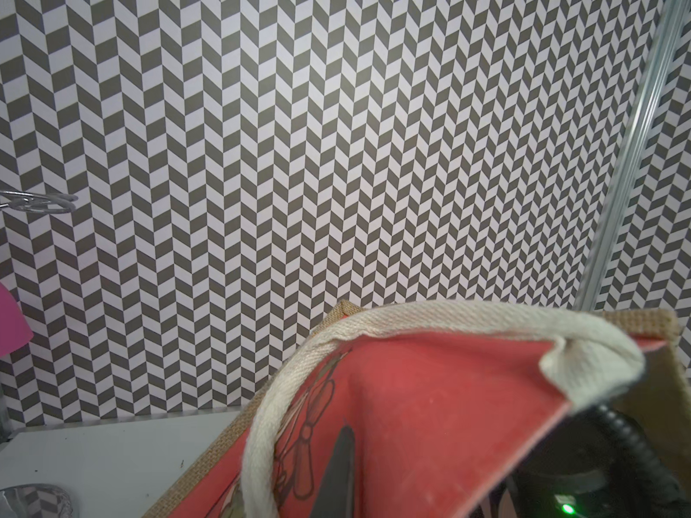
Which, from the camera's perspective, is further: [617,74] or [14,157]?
[617,74]

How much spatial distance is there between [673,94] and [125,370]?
3.587 feet

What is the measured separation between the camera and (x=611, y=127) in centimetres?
63.6

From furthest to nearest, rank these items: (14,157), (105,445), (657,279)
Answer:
(657,279), (105,445), (14,157)

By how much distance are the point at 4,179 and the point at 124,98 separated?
0.590 ft

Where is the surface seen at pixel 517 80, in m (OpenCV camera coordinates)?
(0.311, -0.303, 0.550)

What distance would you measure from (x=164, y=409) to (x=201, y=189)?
0.364 meters

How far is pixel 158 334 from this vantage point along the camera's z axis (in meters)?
0.465

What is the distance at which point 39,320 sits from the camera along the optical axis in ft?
1.353

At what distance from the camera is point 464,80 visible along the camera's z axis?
526 millimetres

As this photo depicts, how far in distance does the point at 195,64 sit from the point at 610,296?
926mm

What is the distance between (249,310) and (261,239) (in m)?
0.121

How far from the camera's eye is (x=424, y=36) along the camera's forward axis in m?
0.490

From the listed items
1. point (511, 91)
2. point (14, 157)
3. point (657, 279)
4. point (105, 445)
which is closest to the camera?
point (14, 157)

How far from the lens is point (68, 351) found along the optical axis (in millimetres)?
431

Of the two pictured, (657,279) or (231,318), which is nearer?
(231,318)

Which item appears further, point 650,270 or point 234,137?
point 650,270

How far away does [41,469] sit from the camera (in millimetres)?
371

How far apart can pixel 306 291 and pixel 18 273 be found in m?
0.410

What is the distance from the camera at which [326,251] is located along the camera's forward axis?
1.727 feet

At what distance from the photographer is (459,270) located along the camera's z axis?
2.040 ft

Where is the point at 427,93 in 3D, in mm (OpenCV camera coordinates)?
(141, -264, 516)

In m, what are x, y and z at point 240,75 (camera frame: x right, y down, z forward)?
(-0.152, -0.247, 0.432)
